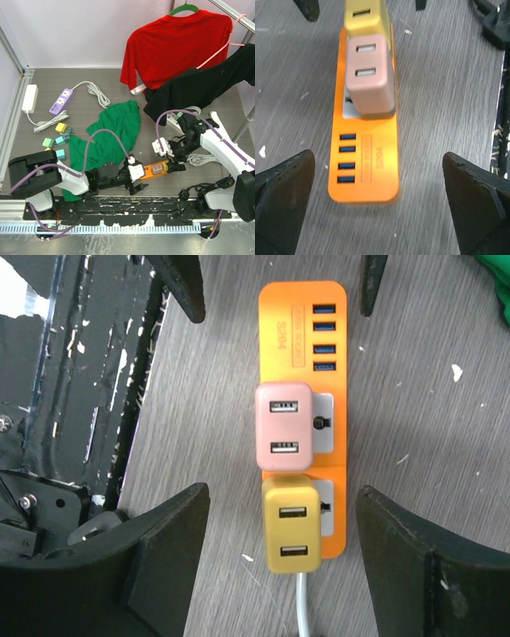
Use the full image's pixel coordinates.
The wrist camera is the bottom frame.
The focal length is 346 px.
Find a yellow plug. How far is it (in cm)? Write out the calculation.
Location: (293, 526)
Endpoints: (263, 525), (321, 522)
Span in pixels = √((321 - 263)² + (525 - 522)²) = 58 px
Actual span ≈ 2.6 cm
Distance from the camera = focal length · actual span / span in pixels = 346 · 2.6 / 58 = 15.5 cm
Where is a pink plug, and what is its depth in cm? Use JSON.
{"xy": [283, 425], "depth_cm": 15.1}
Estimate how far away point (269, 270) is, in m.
0.215
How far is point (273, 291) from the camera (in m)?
0.187
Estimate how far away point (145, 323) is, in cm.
22.1
